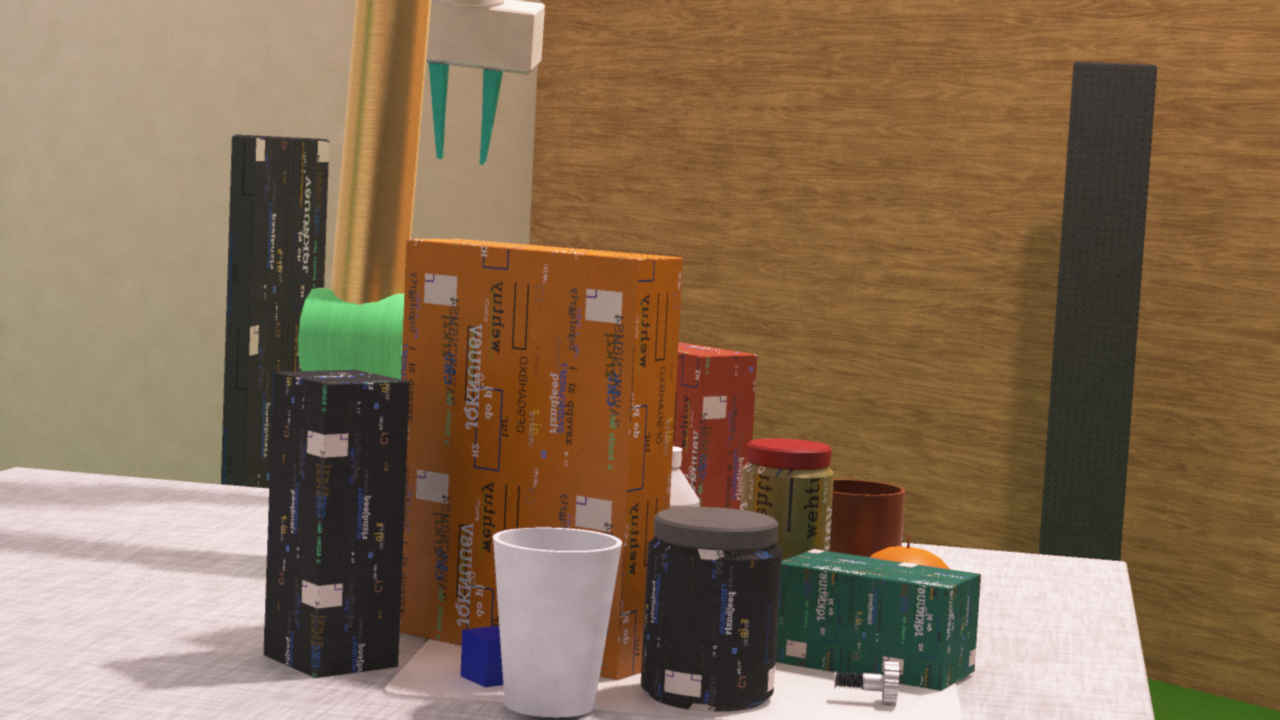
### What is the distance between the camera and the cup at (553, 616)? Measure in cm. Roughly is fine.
131cm.

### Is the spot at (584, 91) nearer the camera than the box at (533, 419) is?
No.

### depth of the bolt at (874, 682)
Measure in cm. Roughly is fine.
139cm.

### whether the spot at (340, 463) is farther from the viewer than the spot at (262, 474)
No.

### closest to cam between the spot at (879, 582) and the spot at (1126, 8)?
The spot at (879, 582).

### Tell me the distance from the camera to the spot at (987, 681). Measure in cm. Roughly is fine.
149cm.

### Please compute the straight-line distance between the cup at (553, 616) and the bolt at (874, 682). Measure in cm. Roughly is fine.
23cm.

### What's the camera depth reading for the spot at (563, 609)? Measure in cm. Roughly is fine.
131cm.

